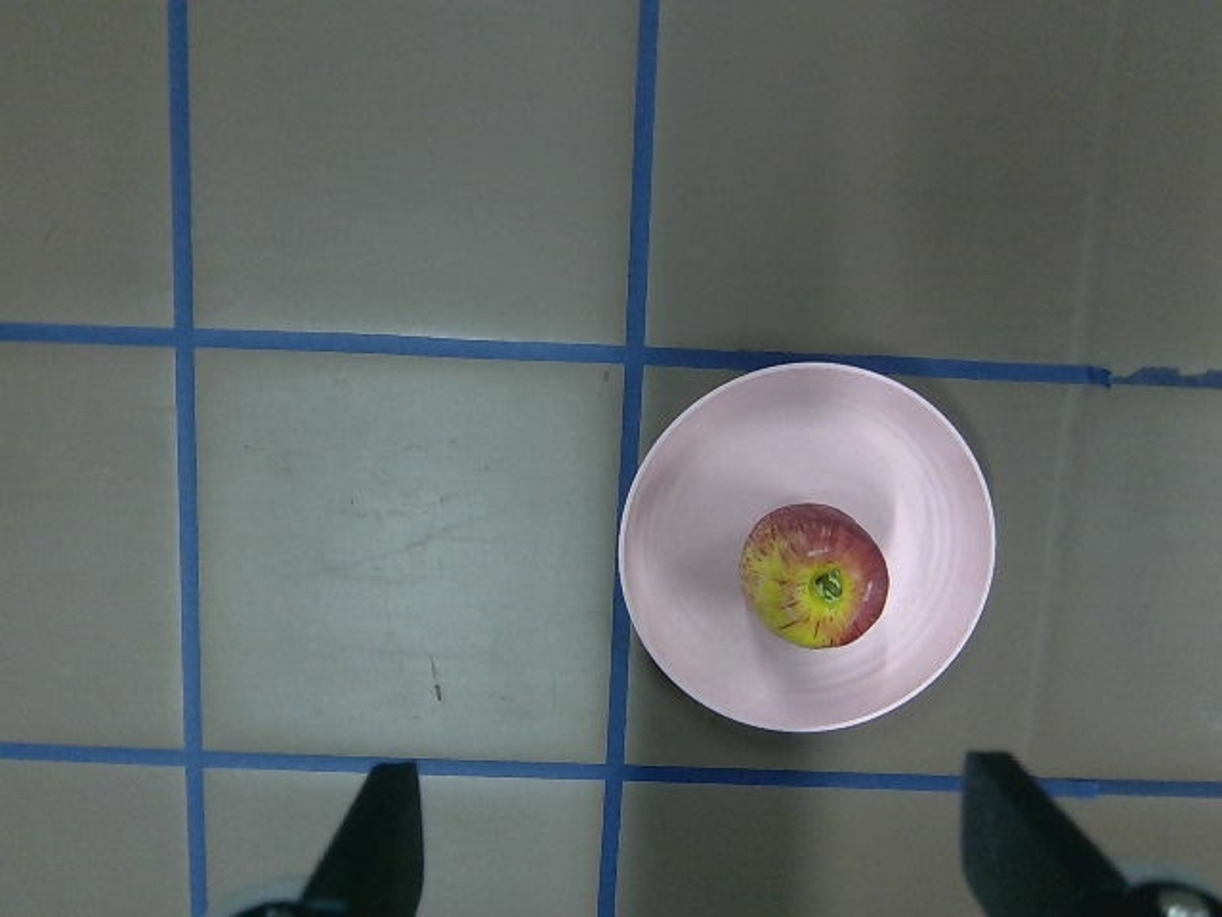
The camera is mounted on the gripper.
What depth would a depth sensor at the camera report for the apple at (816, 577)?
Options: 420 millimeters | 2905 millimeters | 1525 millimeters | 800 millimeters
420 millimeters

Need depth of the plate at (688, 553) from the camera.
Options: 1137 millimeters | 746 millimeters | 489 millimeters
489 millimeters

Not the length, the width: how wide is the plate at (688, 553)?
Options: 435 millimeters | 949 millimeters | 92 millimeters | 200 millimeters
200 millimeters

